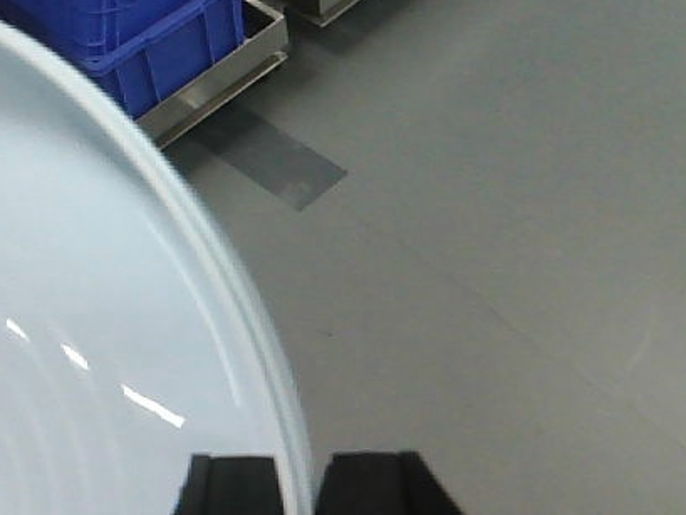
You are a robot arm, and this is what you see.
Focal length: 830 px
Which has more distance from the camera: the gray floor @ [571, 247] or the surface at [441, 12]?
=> The surface at [441, 12].
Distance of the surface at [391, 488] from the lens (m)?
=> 0.104 m.
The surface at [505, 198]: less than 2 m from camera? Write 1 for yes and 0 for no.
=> 1
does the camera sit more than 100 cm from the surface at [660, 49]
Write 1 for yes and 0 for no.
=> 1
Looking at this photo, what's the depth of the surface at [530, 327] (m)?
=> 1.421 m.
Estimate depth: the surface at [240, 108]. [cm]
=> 170.2 cm.
